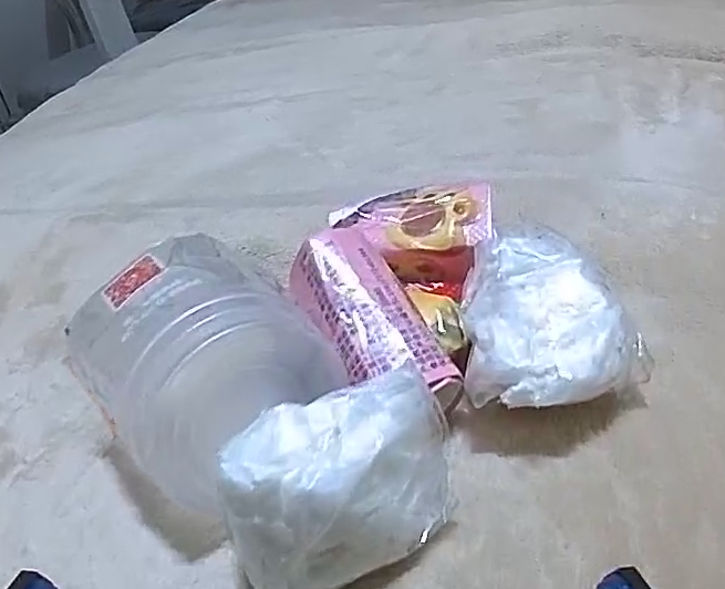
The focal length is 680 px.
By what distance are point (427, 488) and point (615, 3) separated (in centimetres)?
51.8

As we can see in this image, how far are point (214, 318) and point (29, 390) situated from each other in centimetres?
14.6

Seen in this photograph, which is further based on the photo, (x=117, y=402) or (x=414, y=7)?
(x=414, y=7)

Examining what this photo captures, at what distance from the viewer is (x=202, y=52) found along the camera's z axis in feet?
2.44

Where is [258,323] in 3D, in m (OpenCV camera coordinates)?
(-0.027, 0.007, 0.173)

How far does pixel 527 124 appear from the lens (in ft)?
1.23

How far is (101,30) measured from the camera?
40.93 inches

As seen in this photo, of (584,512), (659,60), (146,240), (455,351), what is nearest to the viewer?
(584,512)

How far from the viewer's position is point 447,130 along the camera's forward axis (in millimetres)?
389

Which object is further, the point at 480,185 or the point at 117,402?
the point at 480,185

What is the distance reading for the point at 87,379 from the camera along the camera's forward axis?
194 millimetres

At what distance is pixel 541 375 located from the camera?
17.0cm

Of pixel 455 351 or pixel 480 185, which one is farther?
pixel 480 185

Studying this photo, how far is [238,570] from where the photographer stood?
17.5 cm

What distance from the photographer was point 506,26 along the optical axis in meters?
0.55

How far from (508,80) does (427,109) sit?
0.224 ft

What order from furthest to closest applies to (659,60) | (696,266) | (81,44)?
(81,44) → (659,60) → (696,266)

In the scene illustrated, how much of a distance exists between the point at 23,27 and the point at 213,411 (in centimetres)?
168.9

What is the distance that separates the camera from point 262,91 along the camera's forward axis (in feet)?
1.74

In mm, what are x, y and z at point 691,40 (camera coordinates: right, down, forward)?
(252, -203, 455)

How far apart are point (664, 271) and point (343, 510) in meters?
0.17

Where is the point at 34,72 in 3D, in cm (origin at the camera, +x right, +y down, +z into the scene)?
(-78.9, -57.5, 148.2)

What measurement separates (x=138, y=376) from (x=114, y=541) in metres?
0.06
